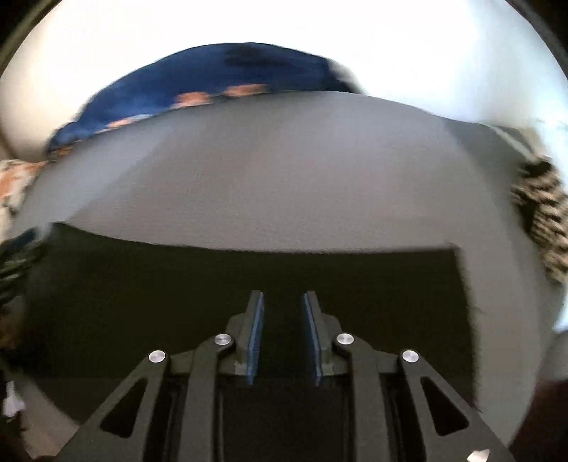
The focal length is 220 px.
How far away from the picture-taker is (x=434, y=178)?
224 millimetres

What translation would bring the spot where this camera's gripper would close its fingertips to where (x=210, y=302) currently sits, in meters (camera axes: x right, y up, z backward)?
(-0.058, -0.010, -0.032)

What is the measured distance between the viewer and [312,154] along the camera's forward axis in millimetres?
239

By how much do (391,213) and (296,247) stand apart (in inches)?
4.03

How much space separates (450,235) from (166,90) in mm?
471

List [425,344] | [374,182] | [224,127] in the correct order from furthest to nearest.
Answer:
1. [224,127]
2. [374,182]
3. [425,344]

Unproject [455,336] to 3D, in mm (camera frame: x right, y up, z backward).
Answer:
(152, -83, -135)

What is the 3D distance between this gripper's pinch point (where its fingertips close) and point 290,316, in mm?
32

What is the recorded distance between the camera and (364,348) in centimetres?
7.1

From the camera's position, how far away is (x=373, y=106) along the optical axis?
0.997 feet

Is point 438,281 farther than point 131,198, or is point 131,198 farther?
point 131,198

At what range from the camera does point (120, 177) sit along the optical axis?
246 millimetres

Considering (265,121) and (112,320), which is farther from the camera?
(265,121)

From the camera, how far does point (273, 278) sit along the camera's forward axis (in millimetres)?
171

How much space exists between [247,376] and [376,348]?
4.61 inches

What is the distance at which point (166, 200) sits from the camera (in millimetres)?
215

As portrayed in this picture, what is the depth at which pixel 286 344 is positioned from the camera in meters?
0.145

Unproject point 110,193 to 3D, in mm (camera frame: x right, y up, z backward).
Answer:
(-240, 68, -231)

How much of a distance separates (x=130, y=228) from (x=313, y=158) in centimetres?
22.1

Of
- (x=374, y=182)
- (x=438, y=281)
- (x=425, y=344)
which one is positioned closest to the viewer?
(x=425, y=344)

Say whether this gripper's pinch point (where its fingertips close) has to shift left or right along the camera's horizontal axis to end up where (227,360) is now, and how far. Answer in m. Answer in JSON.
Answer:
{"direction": "left", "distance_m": 0.021}

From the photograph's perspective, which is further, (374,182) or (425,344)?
(374,182)

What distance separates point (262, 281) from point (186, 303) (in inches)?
2.55

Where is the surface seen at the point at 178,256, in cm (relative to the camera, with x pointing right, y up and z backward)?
(-9.3, -1.2, -18.1)

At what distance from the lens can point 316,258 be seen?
7.00 inches

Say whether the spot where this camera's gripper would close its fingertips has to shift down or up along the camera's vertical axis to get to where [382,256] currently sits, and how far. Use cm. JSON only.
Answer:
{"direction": "up", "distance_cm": 2.4}

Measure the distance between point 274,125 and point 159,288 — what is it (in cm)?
24.3
